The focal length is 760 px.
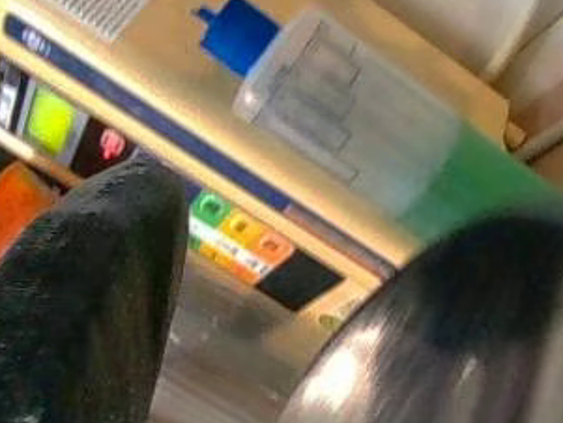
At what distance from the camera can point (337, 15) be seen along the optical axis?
41.7 cm

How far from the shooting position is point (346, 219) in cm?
36.8

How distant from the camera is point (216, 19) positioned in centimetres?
32.3

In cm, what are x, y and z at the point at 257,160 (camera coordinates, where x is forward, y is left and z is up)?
(36.0, 1.2, 2.5)

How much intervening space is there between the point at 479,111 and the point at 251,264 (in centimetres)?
16.4

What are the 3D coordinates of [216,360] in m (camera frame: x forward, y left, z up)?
(0.433, 0.036, -0.083)

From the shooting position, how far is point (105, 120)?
384mm

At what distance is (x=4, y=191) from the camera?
420 mm

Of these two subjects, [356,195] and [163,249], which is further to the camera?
[356,195]

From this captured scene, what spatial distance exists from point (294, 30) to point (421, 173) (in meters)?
0.082

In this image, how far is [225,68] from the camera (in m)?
0.362

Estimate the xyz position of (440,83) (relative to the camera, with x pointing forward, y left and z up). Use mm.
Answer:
(442, -96, 77)

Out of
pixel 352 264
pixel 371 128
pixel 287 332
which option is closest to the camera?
pixel 371 128

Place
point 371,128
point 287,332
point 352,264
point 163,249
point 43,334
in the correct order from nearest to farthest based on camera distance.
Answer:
point 43,334
point 163,249
point 371,128
point 352,264
point 287,332

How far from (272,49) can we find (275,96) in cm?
2.0

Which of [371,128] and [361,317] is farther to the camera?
[371,128]

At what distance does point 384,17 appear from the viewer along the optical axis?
0.446 metres

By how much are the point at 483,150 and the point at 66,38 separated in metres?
0.197

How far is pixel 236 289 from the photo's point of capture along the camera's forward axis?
44.3 centimetres

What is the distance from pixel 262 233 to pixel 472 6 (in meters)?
0.195

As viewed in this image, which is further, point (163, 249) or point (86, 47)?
point (86, 47)

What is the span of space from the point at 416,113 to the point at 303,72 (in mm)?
52

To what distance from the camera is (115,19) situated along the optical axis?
352mm
